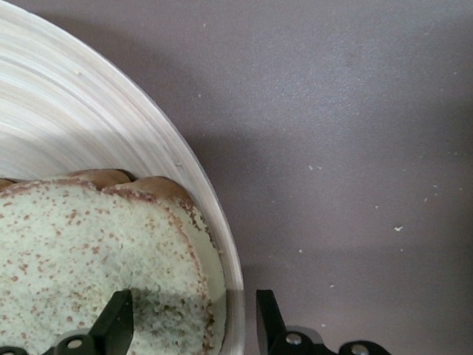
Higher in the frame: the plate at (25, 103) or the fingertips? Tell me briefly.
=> In the frame, the plate at (25, 103) appears higher than the fingertips.
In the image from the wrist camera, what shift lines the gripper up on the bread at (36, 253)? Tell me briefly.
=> Jog 7.2 centimeters left and 2.5 centimeters up.
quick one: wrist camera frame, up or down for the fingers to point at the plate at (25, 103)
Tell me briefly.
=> Looks like up.
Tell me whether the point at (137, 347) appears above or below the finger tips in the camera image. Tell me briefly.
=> In the camera image, the point at (137, 347) is below the finger tips.
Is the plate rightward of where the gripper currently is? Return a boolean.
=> False
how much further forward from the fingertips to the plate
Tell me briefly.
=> About 1.3 centimeters along the axis.
